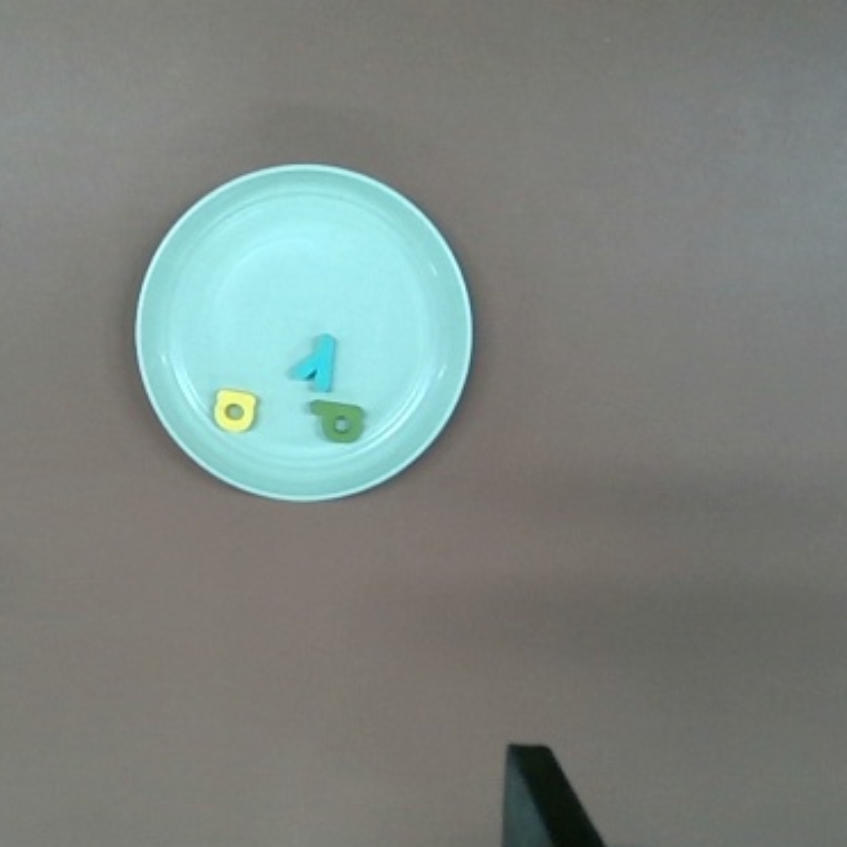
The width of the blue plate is 19.8 cm.
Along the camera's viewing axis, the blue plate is 54.4 cm out.
